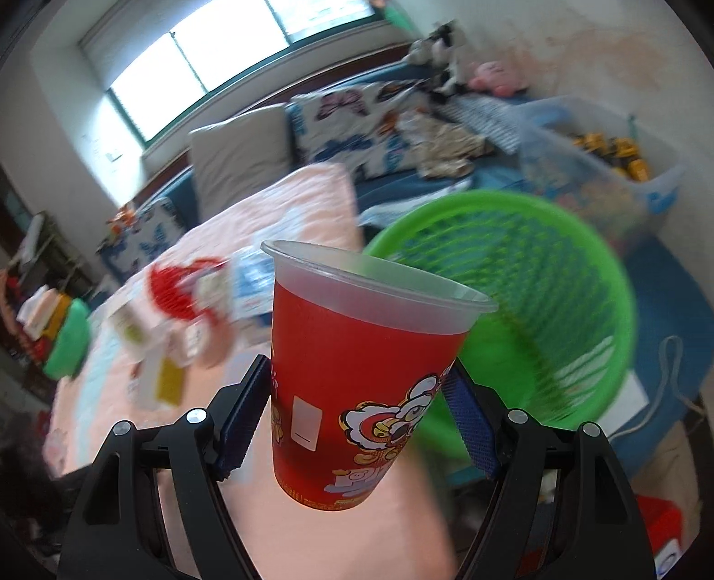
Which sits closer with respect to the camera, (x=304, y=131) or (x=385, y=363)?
(x=385, y=363)

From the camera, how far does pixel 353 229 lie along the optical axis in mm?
366

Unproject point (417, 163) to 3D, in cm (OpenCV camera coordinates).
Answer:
(21.9, -45.4, 91.7)

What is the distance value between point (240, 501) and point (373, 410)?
21.4 centimetres

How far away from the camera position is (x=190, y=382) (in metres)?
0.29

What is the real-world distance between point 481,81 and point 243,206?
0.93 meters

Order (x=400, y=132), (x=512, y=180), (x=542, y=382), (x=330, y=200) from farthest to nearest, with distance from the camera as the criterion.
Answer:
(x=400, y=132), (x=512, y=180), (x=330, y=200), (x=542, y=382)

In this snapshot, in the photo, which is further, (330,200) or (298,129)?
(298,129)

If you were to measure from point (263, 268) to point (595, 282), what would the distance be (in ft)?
1.15

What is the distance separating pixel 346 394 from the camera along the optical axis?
3.03 inches

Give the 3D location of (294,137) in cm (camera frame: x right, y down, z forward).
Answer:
(-27.7, -67.0, 108.4)

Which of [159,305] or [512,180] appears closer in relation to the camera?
[159,305]

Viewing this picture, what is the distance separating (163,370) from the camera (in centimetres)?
27.4

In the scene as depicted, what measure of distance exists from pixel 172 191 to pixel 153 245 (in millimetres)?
303

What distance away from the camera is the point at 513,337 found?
38.5 centimetres

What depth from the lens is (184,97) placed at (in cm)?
140.8

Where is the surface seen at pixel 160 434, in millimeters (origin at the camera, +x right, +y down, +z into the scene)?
(-60, 45, 62)

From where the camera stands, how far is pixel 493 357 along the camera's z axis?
388 mm

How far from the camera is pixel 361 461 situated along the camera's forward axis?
0.284 ft

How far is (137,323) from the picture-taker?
326mm

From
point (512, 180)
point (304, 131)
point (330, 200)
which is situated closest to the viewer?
point (330, 200)

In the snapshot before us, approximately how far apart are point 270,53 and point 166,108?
0.88 m

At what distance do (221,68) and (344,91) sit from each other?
1.25 metres
